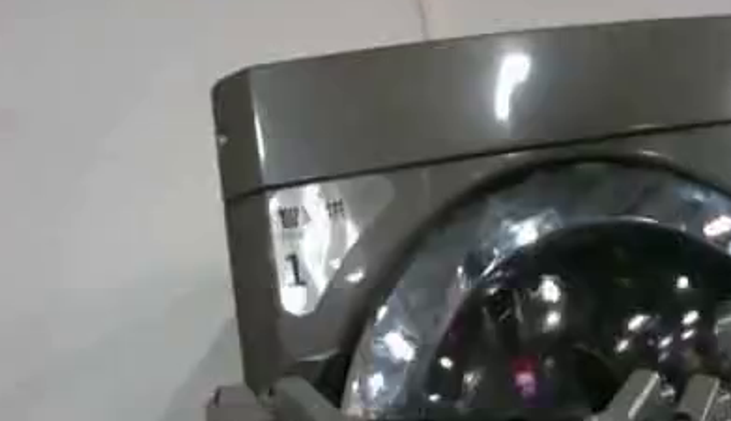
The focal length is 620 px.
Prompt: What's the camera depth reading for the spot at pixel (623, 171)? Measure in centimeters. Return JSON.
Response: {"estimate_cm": 60.9}

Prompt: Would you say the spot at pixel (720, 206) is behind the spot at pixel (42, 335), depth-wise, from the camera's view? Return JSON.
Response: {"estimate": false}

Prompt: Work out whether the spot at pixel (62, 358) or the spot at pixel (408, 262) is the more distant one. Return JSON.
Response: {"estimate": "spot at pixel (62, 358)"}

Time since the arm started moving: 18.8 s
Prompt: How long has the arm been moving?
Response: 18.8 s

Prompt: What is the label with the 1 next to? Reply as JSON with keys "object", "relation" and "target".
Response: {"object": "label with the 1", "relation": "next to", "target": "round shiny door"}

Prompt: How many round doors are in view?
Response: There is one round door.

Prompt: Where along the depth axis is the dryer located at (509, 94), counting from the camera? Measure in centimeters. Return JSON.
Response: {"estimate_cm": 64.4}

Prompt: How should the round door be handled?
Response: Pull it gently by its edge.

